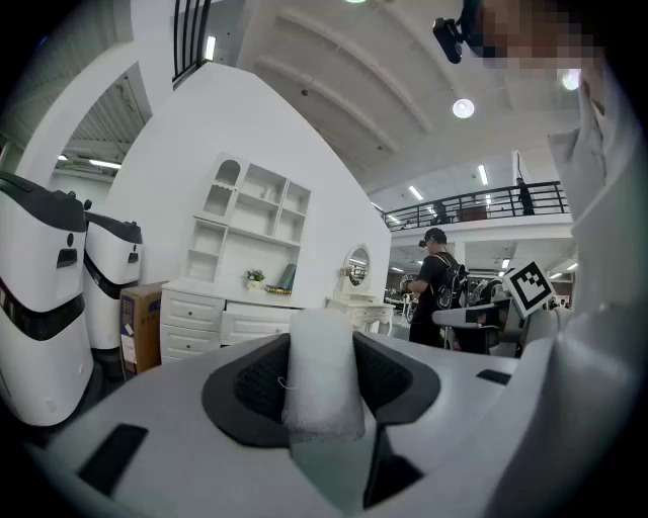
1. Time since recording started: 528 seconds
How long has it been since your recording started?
It has been 528 seconds since the recording started.
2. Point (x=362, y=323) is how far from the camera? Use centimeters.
174 cm.
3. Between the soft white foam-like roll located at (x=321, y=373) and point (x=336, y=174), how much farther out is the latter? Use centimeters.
199 cm.
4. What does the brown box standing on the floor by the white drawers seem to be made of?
It seems to be made of cardboard.
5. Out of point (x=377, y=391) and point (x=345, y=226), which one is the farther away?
Point (x=345, y=226).
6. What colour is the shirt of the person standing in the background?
Black
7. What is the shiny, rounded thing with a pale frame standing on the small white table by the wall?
It looks like a mirror on a dressing table.
